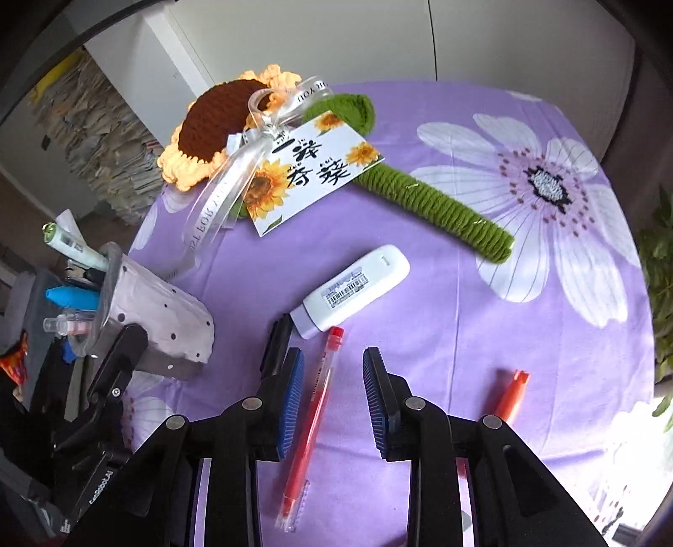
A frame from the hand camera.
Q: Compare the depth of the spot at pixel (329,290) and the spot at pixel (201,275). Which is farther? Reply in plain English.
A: It's the spot at pixel (201,275).
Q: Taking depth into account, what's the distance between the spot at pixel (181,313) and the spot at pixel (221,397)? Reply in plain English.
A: 0.065 metres or so.
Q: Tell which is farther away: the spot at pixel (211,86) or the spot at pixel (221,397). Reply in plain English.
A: The spot at pixel (211,86).
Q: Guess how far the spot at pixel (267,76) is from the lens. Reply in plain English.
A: 0.245 metres, roughly.
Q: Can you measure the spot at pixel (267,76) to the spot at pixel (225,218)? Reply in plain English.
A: Estimated: 0.221 metres.
